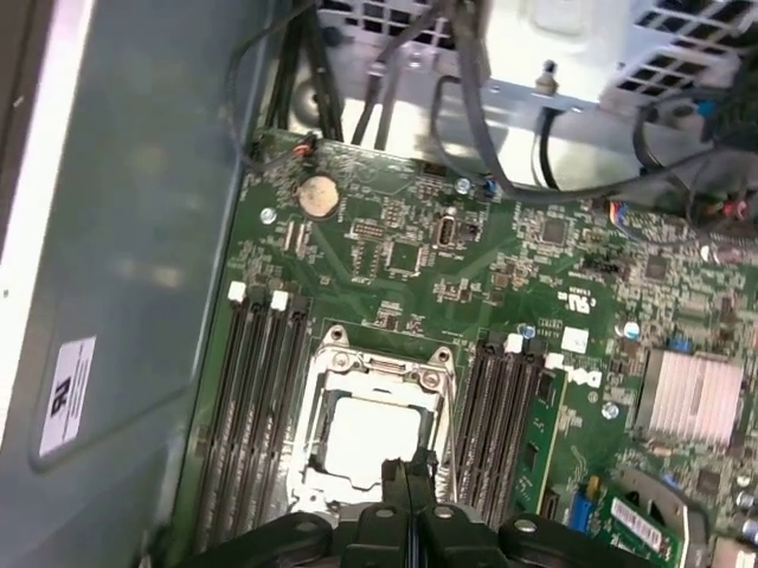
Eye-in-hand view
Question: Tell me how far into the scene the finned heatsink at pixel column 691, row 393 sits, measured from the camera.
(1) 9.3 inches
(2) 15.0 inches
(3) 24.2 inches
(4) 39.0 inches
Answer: 1

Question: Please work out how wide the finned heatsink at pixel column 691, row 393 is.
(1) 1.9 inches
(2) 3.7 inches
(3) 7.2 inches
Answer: 1

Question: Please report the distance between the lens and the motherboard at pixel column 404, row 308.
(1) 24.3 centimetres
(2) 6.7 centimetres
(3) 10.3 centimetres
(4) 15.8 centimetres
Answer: 1

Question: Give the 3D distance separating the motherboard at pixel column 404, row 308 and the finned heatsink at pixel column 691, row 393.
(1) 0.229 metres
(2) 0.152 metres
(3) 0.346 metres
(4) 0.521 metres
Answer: 2

